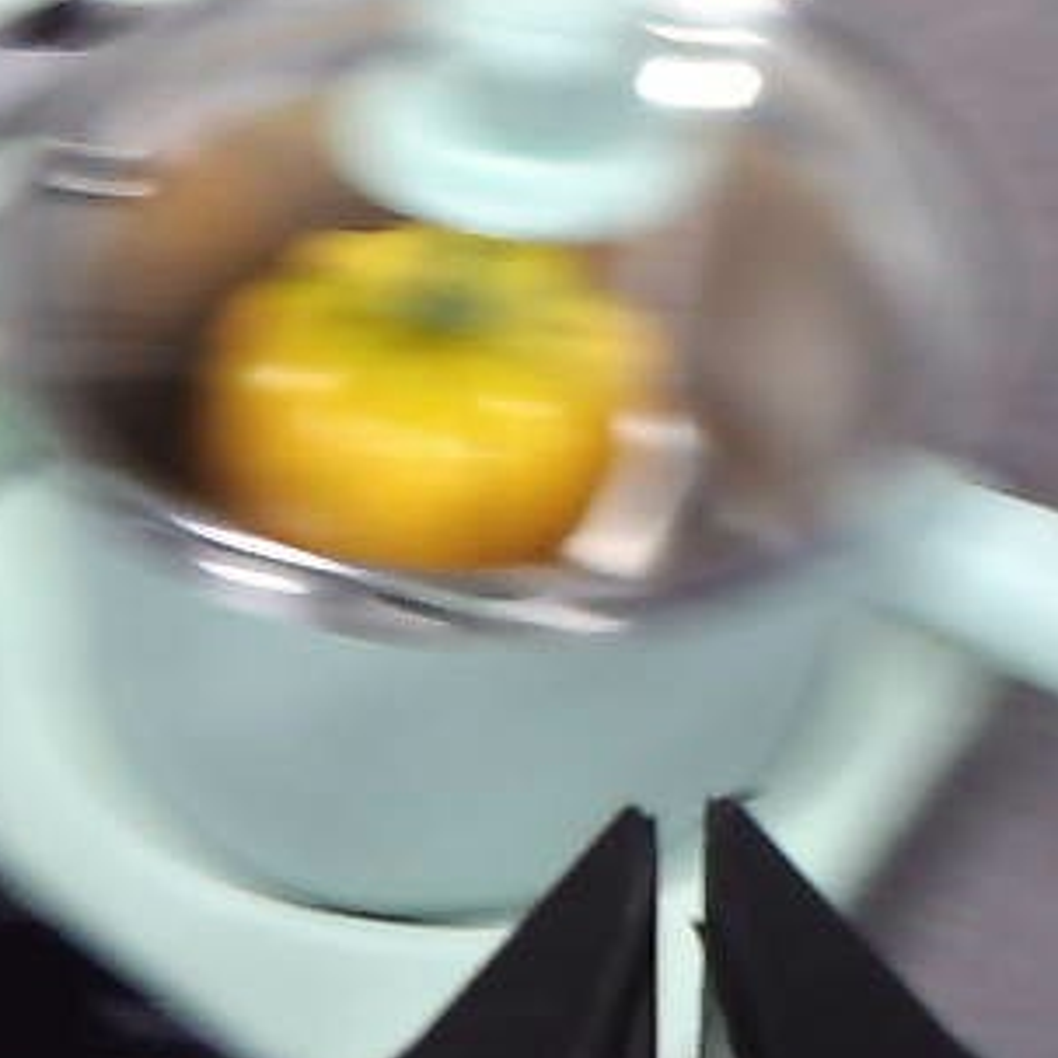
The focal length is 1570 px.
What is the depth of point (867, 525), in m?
0.224
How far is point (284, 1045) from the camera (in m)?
0.249
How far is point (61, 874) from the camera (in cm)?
26.4
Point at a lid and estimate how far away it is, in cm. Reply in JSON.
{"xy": [494, 274], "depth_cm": 29.0}
